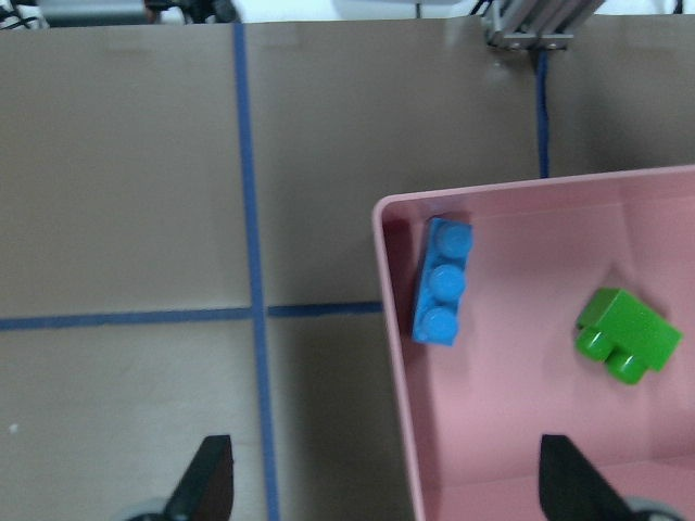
sensor-to-surface at (553, 197) distance	0.356 m
Euclidean the surface at (441, 128)–the surface at (299, 337)	0.194 m
the surface at (142, 270) z-depth	0.386 m
lens-to-surface at (86, 41) distance	0.374 m
